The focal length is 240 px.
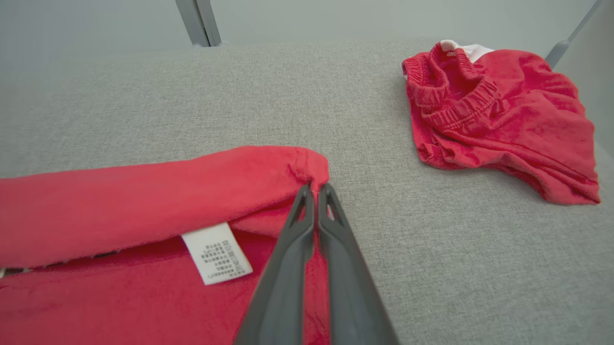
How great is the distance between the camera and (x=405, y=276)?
0.147 metres

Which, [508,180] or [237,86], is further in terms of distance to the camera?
[237,86]

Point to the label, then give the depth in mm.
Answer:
(215, 253), 114 mm

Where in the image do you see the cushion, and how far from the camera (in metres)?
(192, 96), 0.246 metres

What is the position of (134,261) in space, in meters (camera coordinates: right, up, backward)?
(-0.101, -0.054, -0.137)

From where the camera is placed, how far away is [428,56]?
0.790 ft

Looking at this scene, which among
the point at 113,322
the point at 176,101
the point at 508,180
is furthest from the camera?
the point at 176,101

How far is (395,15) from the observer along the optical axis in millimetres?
565

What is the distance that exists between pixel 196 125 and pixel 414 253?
20.7cm

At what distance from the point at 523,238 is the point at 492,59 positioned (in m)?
0.170

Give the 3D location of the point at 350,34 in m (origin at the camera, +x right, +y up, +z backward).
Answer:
(0.112, 0.343, -0.594)

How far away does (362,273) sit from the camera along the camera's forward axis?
63mm

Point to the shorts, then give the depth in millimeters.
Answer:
(503,119), 175 millimeters

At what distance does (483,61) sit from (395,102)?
0.284 ft

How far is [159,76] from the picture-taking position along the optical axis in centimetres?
27.4

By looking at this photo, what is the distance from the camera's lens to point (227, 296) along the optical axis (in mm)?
126

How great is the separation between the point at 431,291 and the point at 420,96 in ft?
0.495

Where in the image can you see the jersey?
(143, 201)

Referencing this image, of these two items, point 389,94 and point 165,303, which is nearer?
point 165,303

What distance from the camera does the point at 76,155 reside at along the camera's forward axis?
7.87 inches

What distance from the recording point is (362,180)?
7.27 inches
